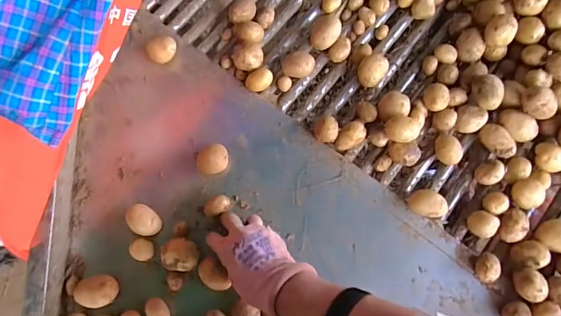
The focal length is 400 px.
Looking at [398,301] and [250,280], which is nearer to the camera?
[250,280]

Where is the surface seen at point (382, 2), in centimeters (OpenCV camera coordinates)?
(15.9, -24.3, 62.1)

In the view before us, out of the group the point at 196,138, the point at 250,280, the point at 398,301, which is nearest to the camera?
the point at 250,280

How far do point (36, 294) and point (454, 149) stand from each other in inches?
22.42

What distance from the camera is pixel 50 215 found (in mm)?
497

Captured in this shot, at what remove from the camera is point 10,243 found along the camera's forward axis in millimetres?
470

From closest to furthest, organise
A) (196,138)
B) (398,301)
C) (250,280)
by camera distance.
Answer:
(250,280)
(398,301)
(196,138)

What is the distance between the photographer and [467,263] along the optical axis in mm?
536

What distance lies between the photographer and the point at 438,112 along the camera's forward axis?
581 mm

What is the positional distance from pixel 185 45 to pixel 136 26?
0.086 m

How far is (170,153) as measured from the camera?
579 millimetres

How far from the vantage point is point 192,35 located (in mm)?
629

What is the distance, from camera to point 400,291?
52.8 cm

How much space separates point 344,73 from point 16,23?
16.59 inches

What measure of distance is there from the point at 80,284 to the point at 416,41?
60.0 centimetres

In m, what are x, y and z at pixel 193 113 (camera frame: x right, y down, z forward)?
(-0.130, -0.066, 0.589)

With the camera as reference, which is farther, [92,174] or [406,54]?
[406,54]

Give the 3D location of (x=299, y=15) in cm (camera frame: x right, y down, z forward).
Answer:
(3.1, -22.9, 64.1)

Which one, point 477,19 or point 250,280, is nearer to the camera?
point 250,280

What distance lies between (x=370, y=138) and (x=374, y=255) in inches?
6.40

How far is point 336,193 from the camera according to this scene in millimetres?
562

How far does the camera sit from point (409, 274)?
0.534m

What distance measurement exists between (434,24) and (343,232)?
37.9 centimetres
